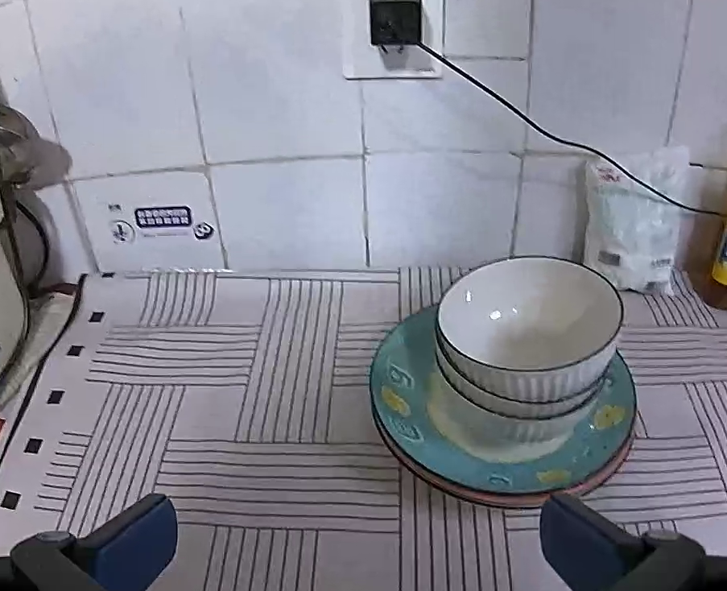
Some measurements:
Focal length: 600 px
How far off is the point at [663, 486] from whoever took this picture? Tell me briefly.
Answer:
I'd say 40.0cm.
Need the closer of the point at [274, 370] and the point at [198, 245] to the camera. Tell me briefly.
Answer:
The point at [274, 370] is in front.
Please compare the point at [84, 124] and the striped mat @ [266, 476] and say which is nearer to the camera. Tell me briefly. If something is missing from the image, reply "not visible".
Answer:
It looks like the striped mat @ [266, 476] is nearer.
Using depth, how far is the teal plate @ [402, 419] from the point at [695, 143]? Tell me briefly. If something is missing from the image, reply "not visible".
Answer:
~42.2cm
Does the photo show a pink plate? Reply YES or NO.
Answer:
YES
